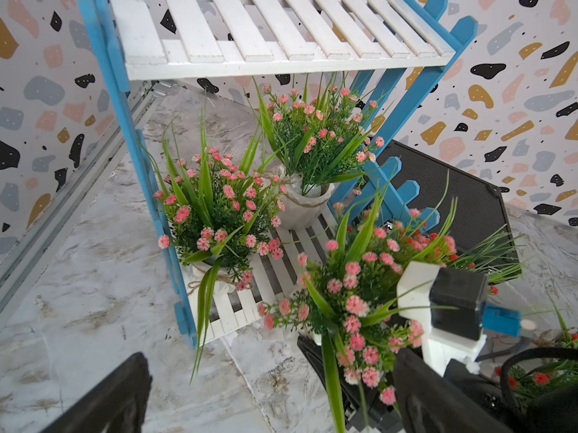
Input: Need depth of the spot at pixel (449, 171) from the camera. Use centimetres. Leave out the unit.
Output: 52.4
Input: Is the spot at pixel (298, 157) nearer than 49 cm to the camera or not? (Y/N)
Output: Y.
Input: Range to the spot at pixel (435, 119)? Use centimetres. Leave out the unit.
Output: 53.3
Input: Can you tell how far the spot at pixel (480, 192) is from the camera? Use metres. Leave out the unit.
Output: 0.522
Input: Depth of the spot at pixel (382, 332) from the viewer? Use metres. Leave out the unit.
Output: 0.165
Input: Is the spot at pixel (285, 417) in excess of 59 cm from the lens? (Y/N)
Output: N.
